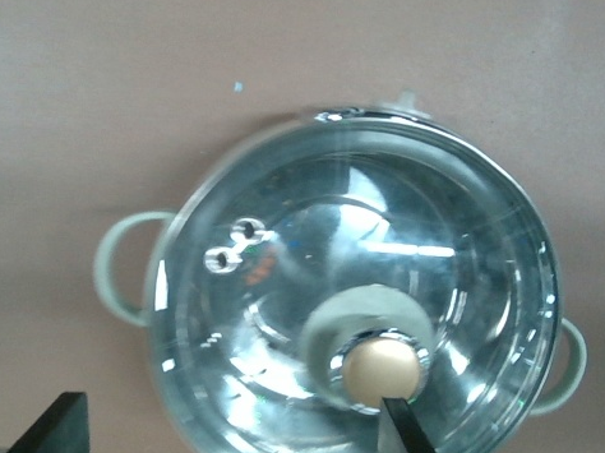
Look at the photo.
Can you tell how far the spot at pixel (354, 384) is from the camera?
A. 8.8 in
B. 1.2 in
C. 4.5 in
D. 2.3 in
A
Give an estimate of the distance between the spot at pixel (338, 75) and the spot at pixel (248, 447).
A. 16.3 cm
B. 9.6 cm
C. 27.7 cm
C
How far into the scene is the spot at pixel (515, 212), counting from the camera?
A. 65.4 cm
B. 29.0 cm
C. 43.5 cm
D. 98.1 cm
B
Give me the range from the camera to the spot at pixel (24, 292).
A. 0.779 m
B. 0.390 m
B
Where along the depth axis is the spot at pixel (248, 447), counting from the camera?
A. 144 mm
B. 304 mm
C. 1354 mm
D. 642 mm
B
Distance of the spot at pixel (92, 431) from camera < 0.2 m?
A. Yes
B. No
B
